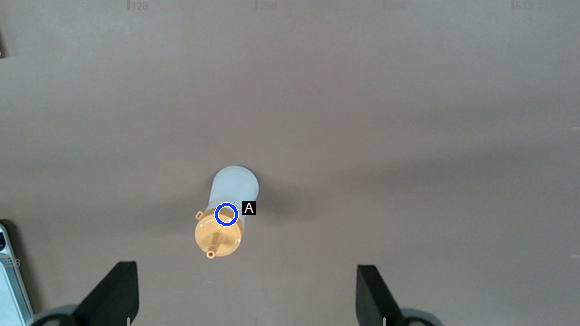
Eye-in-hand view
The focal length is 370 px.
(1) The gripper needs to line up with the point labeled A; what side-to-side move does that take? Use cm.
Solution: Left: 4.1 cm
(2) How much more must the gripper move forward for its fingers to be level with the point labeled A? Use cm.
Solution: 25.1 cm
